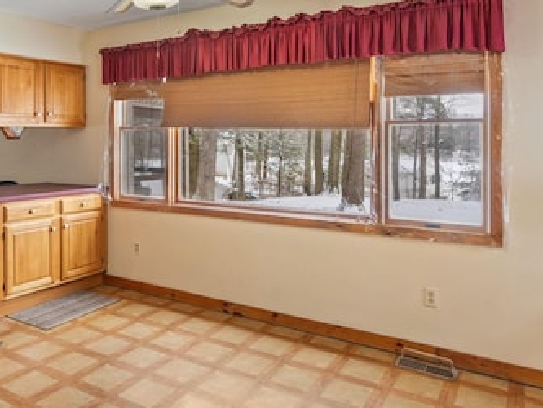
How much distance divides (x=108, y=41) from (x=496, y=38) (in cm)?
313

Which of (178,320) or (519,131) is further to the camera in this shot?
(178,320)

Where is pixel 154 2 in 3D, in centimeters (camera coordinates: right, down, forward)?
(-61, -105, 240)

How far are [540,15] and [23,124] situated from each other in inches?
148

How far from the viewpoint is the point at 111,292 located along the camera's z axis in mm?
4287

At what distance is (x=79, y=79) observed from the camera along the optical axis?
14.3ft

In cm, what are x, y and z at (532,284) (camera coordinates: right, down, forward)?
(140, 42, 297)

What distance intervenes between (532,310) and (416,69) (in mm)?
1499

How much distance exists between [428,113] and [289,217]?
116 cm

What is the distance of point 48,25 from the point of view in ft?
13.2

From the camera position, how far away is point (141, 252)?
14.0 ft

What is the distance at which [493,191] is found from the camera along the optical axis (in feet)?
9.81

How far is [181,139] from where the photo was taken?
4099mm

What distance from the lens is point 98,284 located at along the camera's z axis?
447 centimetres

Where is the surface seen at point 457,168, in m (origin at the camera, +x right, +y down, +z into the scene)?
(1.11, -0.23, 3.15)

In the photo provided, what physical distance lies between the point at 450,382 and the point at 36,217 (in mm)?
3091

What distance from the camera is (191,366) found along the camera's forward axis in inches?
118

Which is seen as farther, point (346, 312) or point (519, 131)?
point (346, 312)

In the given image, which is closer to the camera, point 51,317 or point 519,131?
point 519,131

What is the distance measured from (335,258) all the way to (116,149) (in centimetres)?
220

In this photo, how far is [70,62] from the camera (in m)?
4.26
